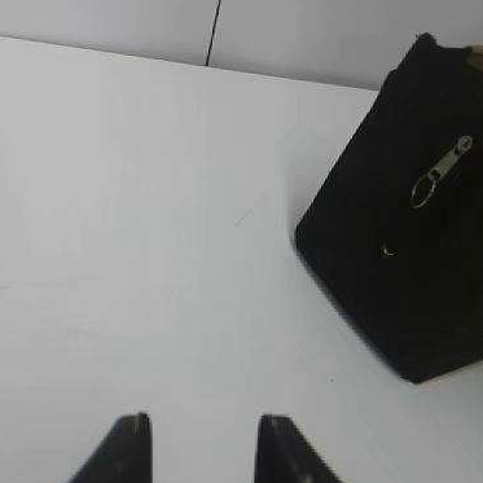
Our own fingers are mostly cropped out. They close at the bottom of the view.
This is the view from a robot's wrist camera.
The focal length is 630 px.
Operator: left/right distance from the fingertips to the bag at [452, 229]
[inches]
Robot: 6.0 inches to the right
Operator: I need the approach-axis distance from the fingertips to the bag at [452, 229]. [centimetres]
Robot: 27.4 centimetres
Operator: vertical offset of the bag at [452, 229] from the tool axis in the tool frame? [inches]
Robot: 1.1 inches down
